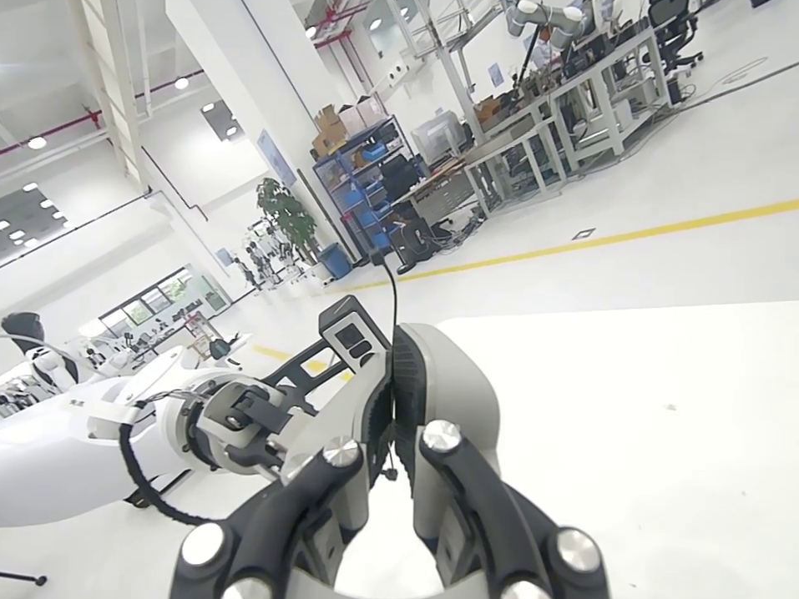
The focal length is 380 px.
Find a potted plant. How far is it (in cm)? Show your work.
Pixel: (281, 209)
Opposite edges: (259, 185), (319, 248)
Size in the image = √((319 − 259)² + (248 − 185)²) = 87 px
Physical size ≈ 127.1 cm
Depth = focal length × physical size ÷ size in the image = 380 × 127.1 ÷ 87 = 555.1 cm
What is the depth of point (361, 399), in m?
0.104
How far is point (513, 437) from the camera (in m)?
0.455
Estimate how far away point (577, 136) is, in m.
3.620
